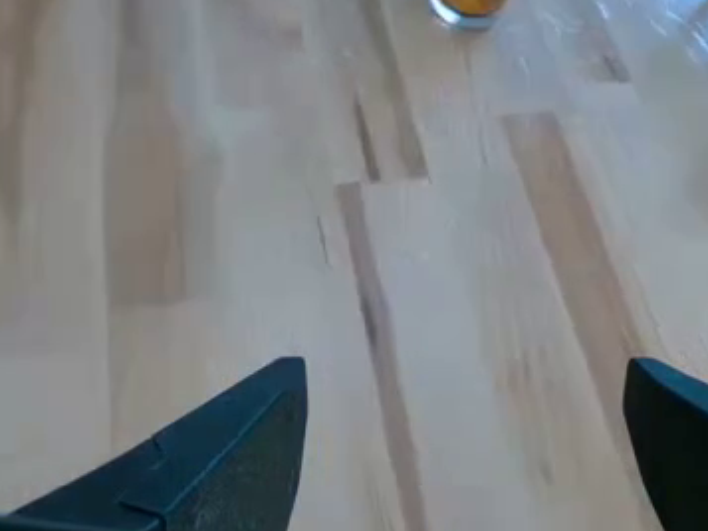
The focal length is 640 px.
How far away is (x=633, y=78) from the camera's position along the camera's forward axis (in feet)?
1.116

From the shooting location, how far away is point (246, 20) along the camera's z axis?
1.024 ft

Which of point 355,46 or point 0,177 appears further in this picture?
point 355,46

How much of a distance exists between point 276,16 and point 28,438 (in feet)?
0.703

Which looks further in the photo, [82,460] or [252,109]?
[252,109]

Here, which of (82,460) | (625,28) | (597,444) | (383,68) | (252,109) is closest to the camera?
(82,460)

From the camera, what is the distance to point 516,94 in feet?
1.048

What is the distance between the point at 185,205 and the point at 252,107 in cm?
5.7

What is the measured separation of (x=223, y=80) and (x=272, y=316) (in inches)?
4.54

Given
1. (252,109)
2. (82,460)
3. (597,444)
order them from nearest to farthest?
(82,460) → (597,444) → (252,109)

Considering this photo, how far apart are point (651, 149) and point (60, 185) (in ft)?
0.894

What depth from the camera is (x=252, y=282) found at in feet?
0.818

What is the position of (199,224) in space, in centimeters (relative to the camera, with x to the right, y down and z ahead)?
(-5.9, -1.6, 25.7)

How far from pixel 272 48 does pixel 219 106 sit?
43 mm

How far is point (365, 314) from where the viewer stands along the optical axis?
0.250m

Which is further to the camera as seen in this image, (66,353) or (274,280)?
(274,280)

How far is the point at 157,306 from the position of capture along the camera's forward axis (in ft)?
0.784

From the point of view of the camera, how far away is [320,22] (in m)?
0.320

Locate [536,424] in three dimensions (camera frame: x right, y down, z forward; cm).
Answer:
(7.0, 6.1, 24.0)

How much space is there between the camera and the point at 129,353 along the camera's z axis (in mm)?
230

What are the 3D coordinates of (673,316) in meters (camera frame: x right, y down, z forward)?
(0.141, 0.022, 0.273)

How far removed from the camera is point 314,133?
287mm

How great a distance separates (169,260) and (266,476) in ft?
0.572
